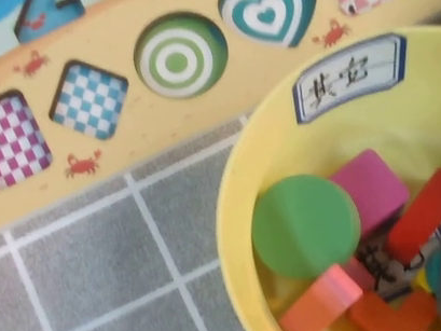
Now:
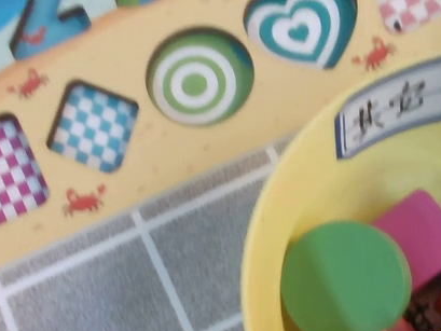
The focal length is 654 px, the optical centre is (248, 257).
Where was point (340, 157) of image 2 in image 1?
[300, 122]
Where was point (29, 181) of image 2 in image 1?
[34, 148]
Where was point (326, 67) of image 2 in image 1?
[290, 46]
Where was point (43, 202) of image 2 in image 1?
[47, 166]
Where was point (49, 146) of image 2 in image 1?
[51, 117]
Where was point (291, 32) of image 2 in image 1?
[260, 16]
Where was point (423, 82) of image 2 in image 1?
[366, 57]
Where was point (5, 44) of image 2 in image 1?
[10, 29]
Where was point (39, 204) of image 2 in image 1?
[44, 168]
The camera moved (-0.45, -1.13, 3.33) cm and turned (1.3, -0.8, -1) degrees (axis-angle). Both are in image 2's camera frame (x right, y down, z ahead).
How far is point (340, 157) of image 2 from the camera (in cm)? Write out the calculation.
Same point in image 1: (300, 122)
Lens distortion: small
Without the rotation = (300, 122) rotated by (-1.3, 0.8, 1) degrees = (311, 138)
Parallax in x = 311 - 340 = -29 px
Pixels from centre = 311 - 248 = 63 px
Depth = (focal length * move right - pixels from centre * move ahead) / parallax = (654 * (-0.45) - 63 * 3.33) / (-29) = (-294.3 - 209.79) / (-29) = -504.09 / (-29) = 17.4 cm
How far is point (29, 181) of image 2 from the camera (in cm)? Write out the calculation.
Same point in image 1: (34, 148)
Lens distortion: small
Without the rotation = (34, 148) rotated by (-1.3, 0.8, 1) degrees = (47, 160)
Parallax in y = 160 - 181 = -21 px
Pixels from centre = 160 - 257 = -97 px
Depth = (focal length * move down - pixels from centre * move ahead) / parallax = (654 * (-1.13) - (-97) * 3.33) / (-21) = (-739.02 - (-323.01)) / (-21) = -416.01 / (-21) = 19.8 cm
